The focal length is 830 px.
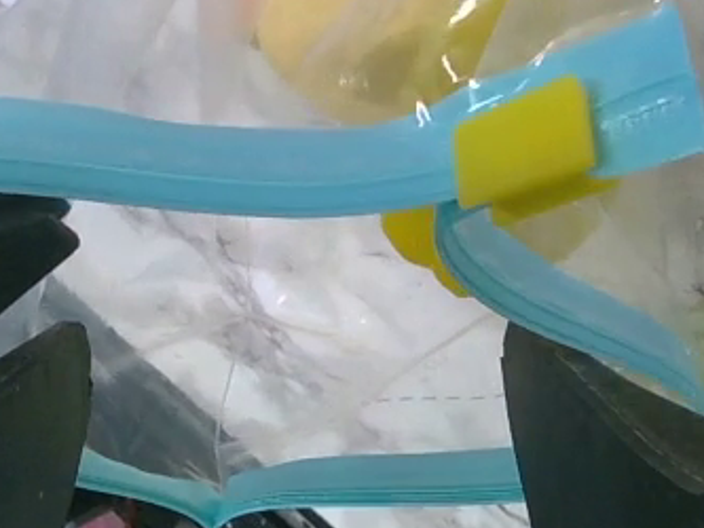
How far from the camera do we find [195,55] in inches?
14.92

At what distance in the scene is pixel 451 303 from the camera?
1.094 ft

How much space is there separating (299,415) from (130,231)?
0.142 meters

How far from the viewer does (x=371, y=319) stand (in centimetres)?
36.2

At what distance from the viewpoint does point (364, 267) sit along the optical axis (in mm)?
357

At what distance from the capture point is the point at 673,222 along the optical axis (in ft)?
0.890

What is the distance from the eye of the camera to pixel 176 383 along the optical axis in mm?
461

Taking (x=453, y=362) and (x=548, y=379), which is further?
(x=453, y=362)

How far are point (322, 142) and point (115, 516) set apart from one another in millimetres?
457

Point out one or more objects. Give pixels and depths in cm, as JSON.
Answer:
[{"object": "yellow slider", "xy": [525, 138], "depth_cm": 11.3}]

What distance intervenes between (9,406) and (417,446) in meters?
0.272

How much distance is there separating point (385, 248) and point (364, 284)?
21 mm

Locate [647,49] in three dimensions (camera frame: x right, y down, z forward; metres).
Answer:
(0.040, -0.029, 0.111)

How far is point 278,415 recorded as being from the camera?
415mm

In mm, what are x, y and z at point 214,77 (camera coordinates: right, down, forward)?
(-63, -86, 376)

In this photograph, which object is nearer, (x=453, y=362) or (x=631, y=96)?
(x=631, y=96)

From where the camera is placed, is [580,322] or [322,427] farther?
[322,427]

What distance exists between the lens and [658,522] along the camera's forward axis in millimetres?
80
